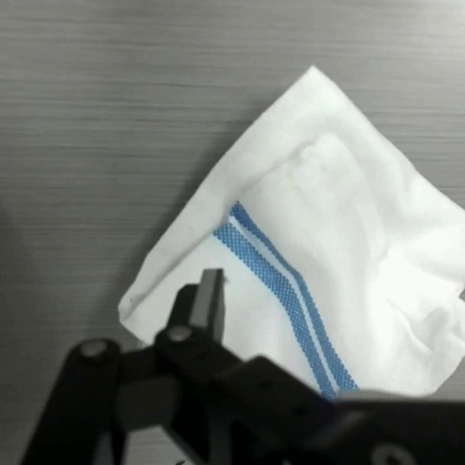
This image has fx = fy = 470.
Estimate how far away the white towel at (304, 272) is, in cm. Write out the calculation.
Actual span ≈ 16.7 cm
Opposite edges: (204, 182), (434, 389)
Span in the image = sqrt((434 - 204)^2 + (389 - 182)^2) = 309 px
Depth = focal length * actual span / span in the image = 470 * 16.7 / 309 = 25.4 cm
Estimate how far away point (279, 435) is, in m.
0.081
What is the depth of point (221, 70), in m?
0.240
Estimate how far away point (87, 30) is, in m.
0.231
